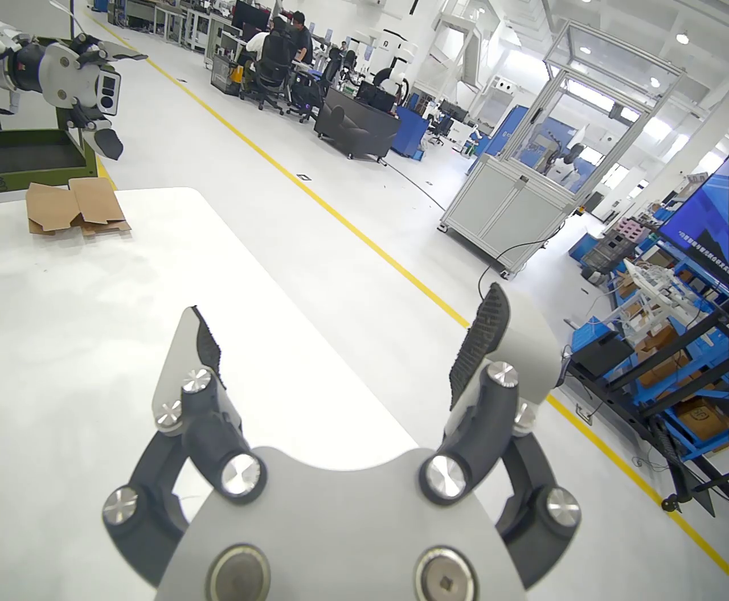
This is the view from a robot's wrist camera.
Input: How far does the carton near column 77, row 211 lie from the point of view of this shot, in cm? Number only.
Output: 48.7
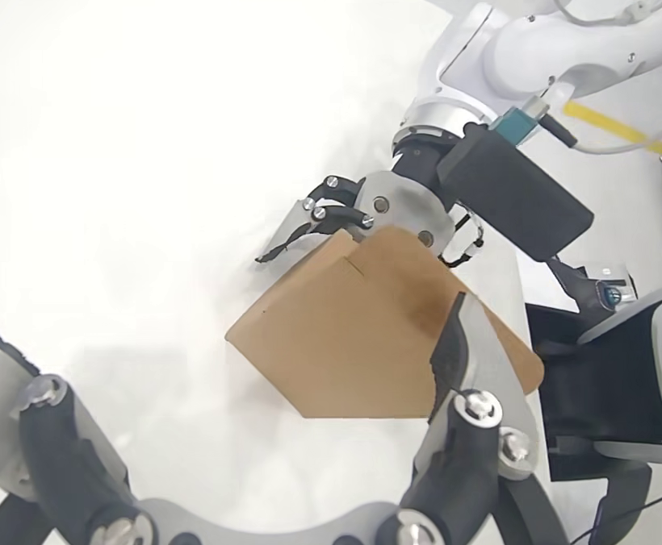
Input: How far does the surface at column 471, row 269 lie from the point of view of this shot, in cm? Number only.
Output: 40.4
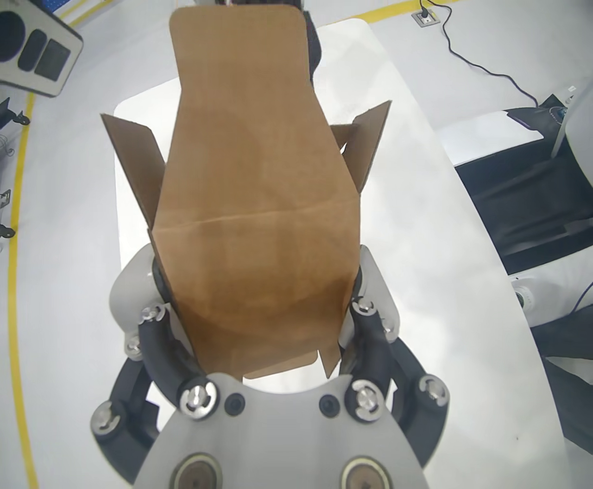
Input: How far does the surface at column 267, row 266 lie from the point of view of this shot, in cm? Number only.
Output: 8.5
